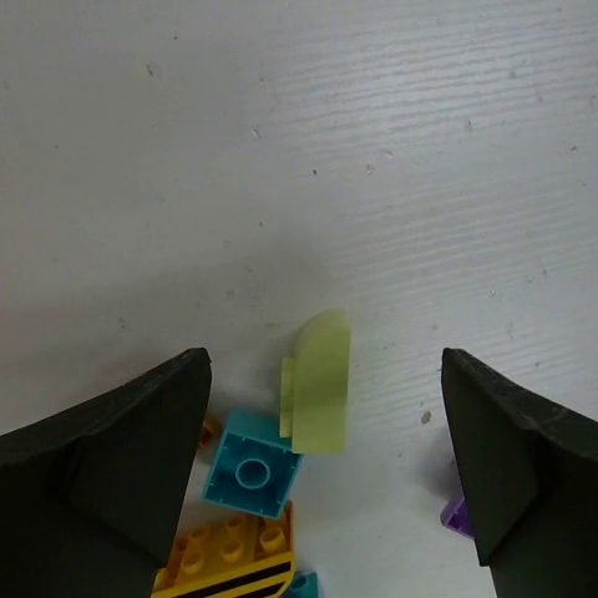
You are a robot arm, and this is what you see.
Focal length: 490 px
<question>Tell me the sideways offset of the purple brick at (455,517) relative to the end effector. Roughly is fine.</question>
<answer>53 mm to the right</answer>
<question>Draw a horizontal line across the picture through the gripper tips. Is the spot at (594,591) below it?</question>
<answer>yes</answer>
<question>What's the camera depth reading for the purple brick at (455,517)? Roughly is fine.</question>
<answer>200 mm</answer>
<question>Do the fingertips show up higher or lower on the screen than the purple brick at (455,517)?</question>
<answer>higher</answer>
